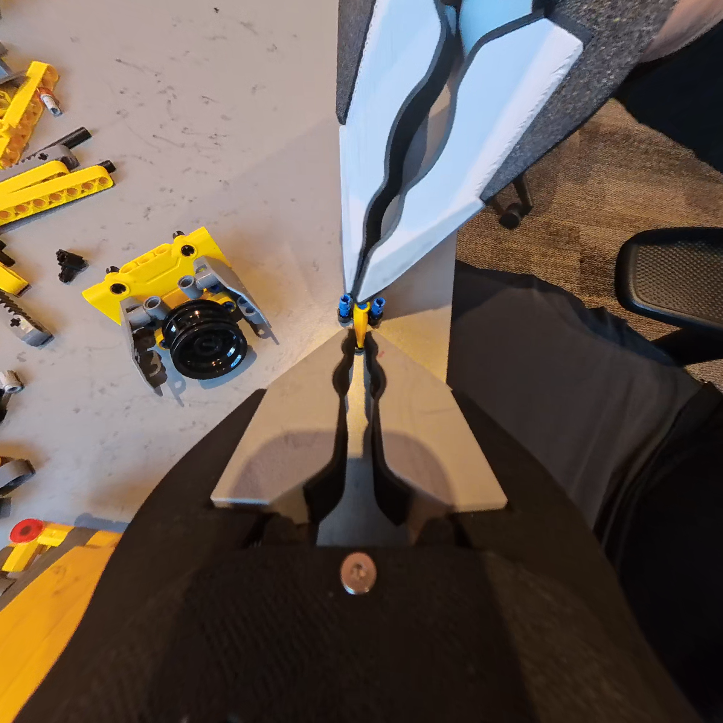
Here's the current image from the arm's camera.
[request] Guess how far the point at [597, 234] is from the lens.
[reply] 98.2 centimetres
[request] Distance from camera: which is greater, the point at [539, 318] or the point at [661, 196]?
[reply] The point at [661, 196]
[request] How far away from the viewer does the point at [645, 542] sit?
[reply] 21.2 centimetres
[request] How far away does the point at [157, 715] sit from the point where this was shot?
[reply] 3.7 centimetres
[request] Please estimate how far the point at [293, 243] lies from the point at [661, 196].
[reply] 144.9 centimetres
